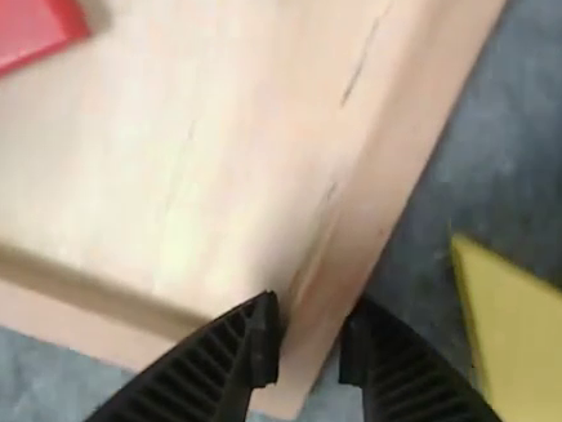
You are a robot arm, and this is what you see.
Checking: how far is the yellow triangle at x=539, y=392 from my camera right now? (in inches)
4.5in
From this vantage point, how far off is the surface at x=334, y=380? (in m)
0.127m
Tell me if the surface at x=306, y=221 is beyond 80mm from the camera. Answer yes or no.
yes
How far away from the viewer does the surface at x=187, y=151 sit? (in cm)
11.5cm
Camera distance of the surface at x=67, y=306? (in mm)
119mm
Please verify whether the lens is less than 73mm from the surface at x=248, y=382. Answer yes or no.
no
